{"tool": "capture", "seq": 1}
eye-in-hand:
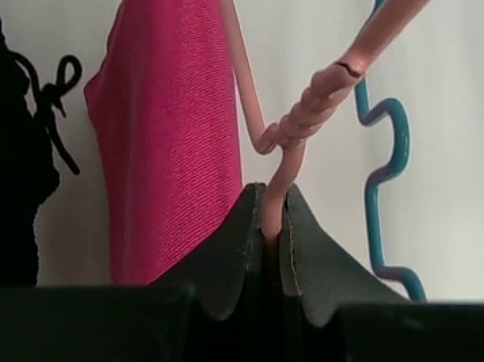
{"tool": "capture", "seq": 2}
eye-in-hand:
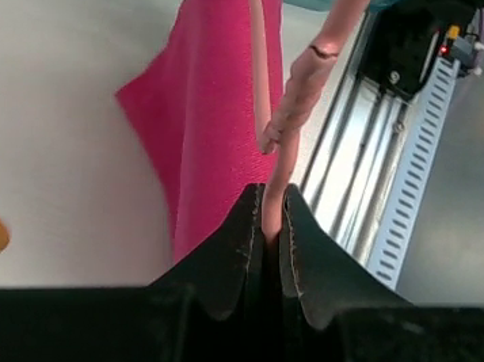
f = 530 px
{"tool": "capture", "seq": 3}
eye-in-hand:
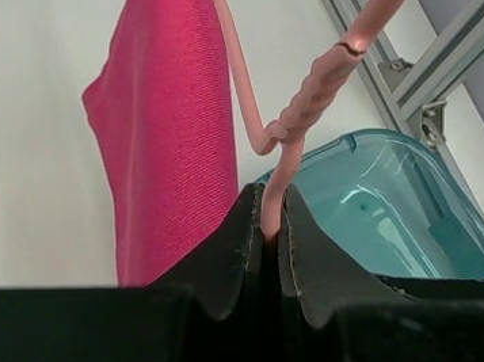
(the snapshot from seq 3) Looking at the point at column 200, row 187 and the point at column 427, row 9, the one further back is the point at column 427, row 9.
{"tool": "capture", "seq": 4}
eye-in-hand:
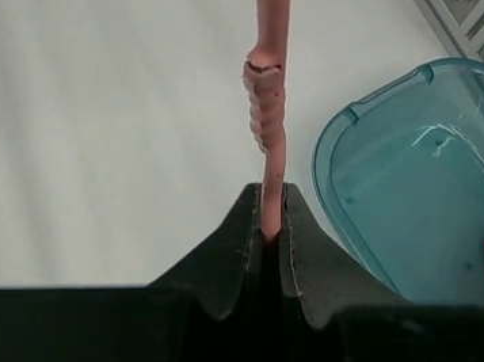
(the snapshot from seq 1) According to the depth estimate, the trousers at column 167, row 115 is 0.240 metres from the camera.
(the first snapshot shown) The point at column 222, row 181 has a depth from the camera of 0.234 metres.
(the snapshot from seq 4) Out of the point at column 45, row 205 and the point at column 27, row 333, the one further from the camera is the point at column 45, row 205.
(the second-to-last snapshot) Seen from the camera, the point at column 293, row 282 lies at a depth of 0.082 metres.
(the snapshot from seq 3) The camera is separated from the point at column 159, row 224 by 0.229 metres.
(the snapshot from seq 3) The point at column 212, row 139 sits 0.241 metres from the camera.
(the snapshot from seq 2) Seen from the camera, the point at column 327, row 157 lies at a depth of 0.533 metres.
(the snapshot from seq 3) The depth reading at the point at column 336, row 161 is 0.542 metres.
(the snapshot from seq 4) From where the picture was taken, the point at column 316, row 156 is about 0.463 metres away.
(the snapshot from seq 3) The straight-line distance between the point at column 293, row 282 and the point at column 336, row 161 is 0.470 metres.
